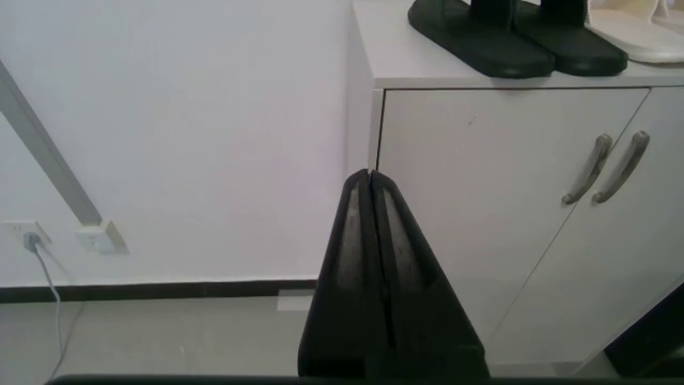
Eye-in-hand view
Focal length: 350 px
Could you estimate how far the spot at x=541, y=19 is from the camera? 15.3 inches.
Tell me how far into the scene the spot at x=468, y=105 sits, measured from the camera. 13.0 inches.
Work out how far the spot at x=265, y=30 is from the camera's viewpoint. 22.4 inches.
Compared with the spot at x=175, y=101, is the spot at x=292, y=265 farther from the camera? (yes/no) Yes.
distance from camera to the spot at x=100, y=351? 35.7 inches.
